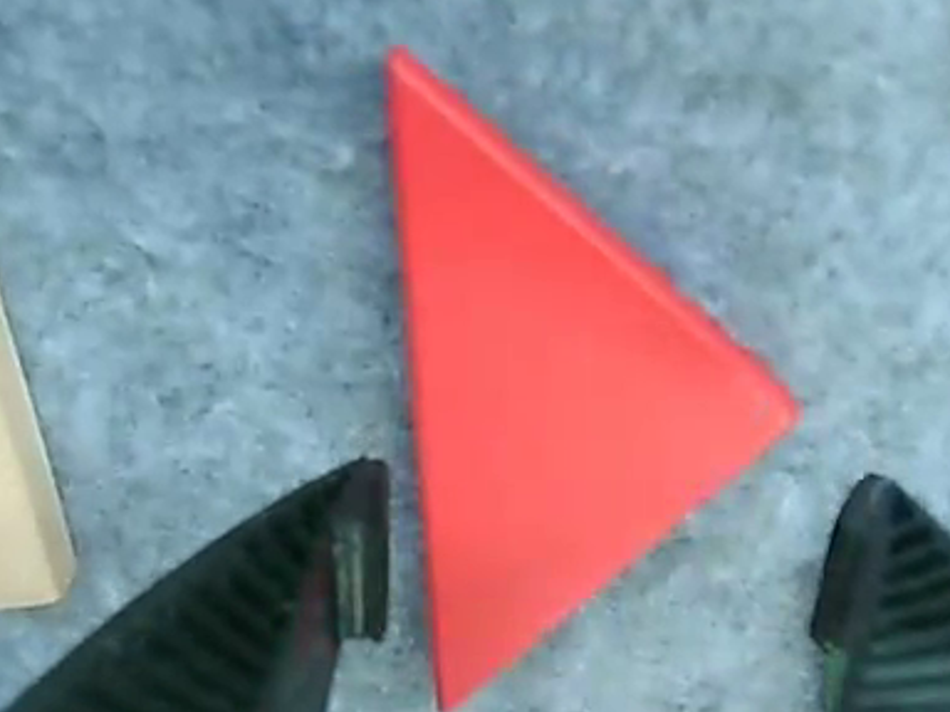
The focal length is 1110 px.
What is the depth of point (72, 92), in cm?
13.3
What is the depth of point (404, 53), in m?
0.123
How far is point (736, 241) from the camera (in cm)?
13.7
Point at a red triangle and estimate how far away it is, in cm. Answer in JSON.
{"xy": [585, 406], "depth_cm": 13.5}
